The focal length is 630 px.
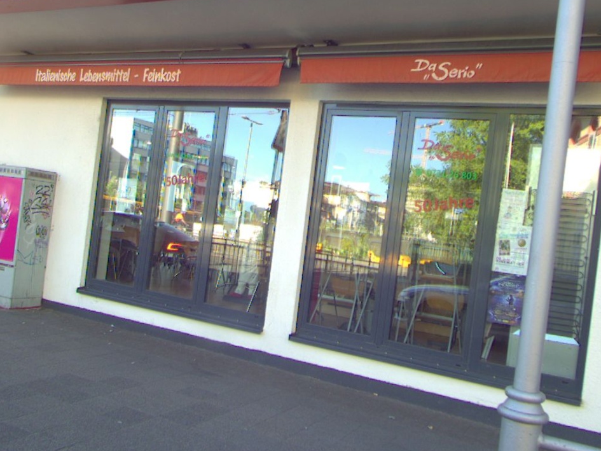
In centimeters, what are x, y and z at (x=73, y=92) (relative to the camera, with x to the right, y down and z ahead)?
(-296, -167, 800)

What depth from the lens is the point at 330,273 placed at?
7145mm

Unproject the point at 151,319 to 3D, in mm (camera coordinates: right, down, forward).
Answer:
(-1756, 1062, 7230)

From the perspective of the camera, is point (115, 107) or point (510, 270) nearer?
point (510, 270)

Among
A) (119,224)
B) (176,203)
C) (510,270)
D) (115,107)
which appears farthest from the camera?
(176,203)

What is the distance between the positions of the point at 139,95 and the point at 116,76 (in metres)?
0.42

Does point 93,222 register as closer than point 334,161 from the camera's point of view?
No

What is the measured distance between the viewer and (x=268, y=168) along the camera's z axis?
56.8 ft

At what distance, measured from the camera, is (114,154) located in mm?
8026

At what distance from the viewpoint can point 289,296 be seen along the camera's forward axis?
21.3ft

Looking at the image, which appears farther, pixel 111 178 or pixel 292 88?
pixel 111 178

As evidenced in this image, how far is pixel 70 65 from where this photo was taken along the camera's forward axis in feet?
24.6

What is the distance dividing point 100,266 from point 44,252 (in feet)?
2.47

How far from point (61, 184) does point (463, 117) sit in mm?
5092

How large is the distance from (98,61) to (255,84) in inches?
84.9

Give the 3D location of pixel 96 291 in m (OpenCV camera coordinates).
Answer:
(-2.54, 0.79, 7.64)

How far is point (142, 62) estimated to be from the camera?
7049 mm

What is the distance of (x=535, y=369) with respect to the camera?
557cm

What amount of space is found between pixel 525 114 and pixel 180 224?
972 centimetres

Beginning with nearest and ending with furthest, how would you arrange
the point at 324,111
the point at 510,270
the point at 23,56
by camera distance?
the point at 510,270, the point at 324,111, the point at 23,56

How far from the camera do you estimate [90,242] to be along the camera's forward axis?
25.5 feet

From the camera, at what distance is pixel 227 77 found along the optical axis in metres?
6.51

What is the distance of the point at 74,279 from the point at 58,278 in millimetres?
291
